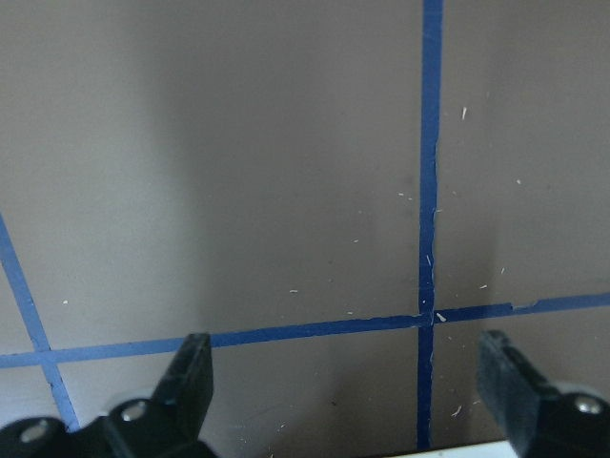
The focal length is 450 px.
1. How far away does point (286, 391) sit from the point where this was shot in centimeters? Return JSON.
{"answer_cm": 29.6}
2. How far away does point (418, 220) sit from the point where this was shot in centimeters? Return JSON.
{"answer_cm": 25.5}
3. How far away does point (71, 169) sit from the point where this was shot in centimeters? Return JSON.
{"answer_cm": 23.5}
4. How far away does point (308, 174) sit from the point where this was shot in centimeters? Return JSON.
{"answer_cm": 24.2}
5. How far away does point (355, 236) sit from the point where this was shot in centimeters? Return JSON.
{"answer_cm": 25.7}
